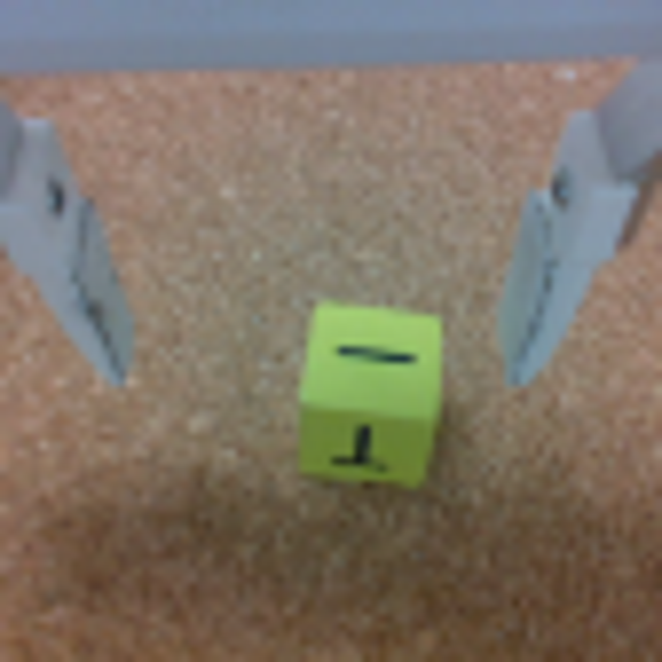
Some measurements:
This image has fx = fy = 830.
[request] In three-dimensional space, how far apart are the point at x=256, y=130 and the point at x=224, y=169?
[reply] 0.026 m.
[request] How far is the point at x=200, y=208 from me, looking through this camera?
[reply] 0.295 m.
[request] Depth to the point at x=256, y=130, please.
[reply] 0.324 m.
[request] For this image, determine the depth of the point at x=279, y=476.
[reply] 0.228 m.
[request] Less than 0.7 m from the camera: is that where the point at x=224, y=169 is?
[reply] Yes.
